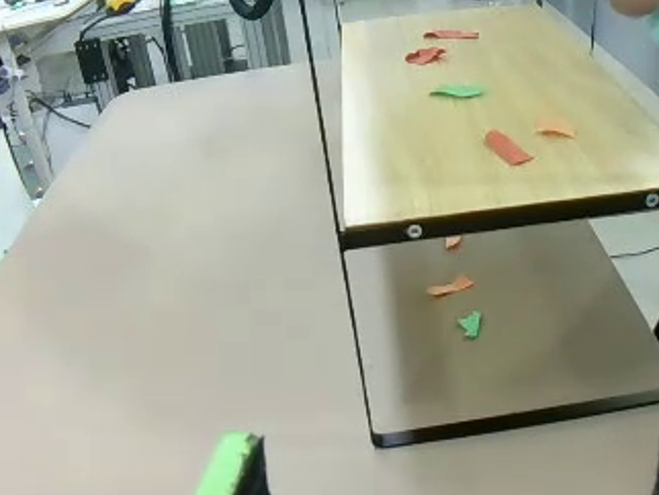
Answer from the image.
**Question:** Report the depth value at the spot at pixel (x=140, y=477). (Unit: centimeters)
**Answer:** 47 cm

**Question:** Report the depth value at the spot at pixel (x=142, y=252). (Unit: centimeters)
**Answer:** 72 cm

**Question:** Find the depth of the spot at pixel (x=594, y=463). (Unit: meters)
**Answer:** 0.41 m

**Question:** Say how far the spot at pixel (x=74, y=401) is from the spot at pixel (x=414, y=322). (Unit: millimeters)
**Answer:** 270 mm

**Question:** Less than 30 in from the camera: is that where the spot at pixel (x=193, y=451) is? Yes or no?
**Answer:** yes

